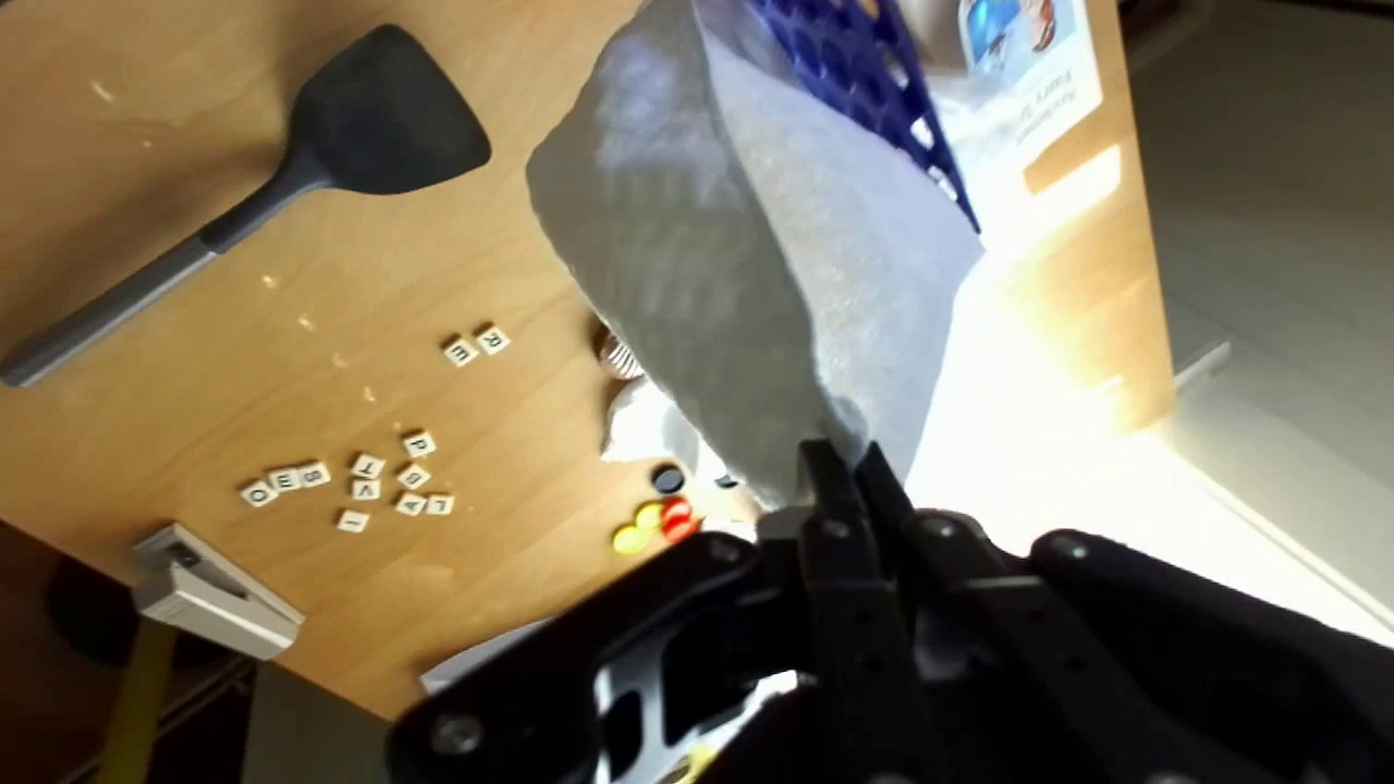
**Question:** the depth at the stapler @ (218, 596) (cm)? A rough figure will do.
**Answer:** 62 cm

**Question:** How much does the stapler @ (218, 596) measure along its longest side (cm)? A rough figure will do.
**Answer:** 14 cm

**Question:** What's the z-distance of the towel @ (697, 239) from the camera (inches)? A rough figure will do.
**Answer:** 7 in

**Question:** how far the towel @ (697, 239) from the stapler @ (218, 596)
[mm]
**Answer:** 612 mm

